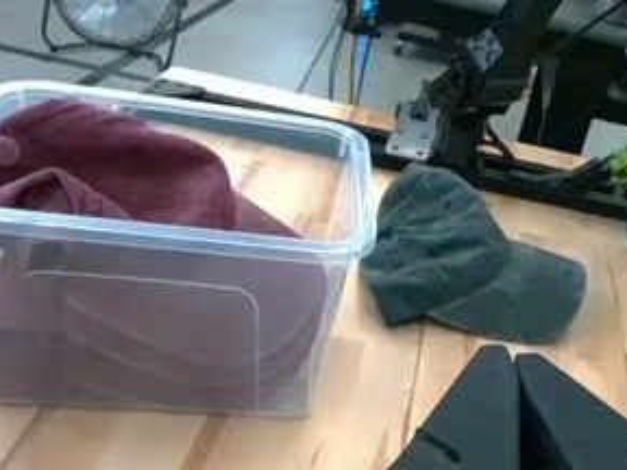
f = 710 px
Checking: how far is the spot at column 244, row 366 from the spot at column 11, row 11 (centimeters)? The spot at column 244, row 366 and the spot at column 11, row 11 sit about 307.3cm from each other.
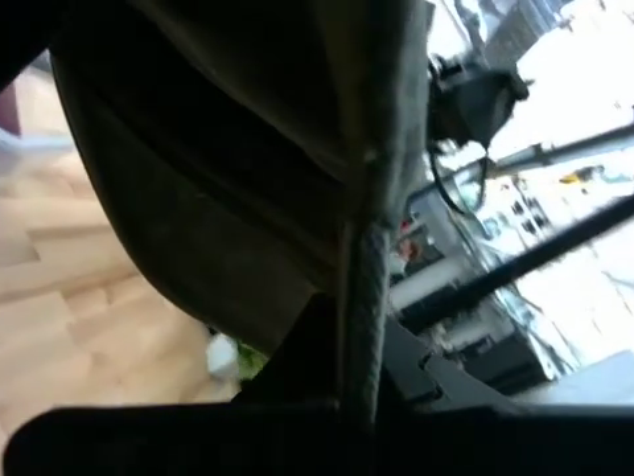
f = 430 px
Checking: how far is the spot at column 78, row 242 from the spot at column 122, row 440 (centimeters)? The spot at column 78, row 242 and the spot at column 122, row 440 sit about 63.4cm from each other.
